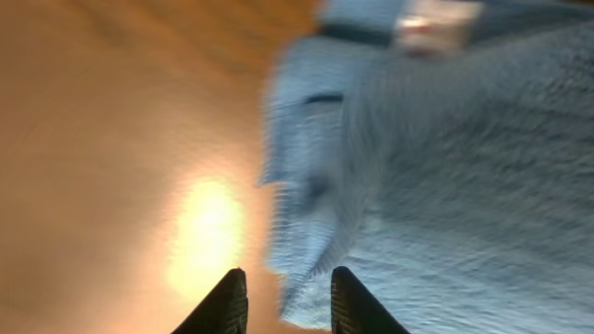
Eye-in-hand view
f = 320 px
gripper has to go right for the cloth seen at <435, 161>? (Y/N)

Y

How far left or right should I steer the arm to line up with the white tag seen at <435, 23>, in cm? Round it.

6 cm right

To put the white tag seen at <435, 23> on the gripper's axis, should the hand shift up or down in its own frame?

up

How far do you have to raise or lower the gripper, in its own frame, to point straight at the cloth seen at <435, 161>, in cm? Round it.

2 cm up

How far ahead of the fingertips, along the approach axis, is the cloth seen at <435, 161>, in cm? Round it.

5 cm

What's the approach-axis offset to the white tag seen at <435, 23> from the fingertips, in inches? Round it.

2 in

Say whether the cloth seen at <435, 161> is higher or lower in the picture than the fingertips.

higher

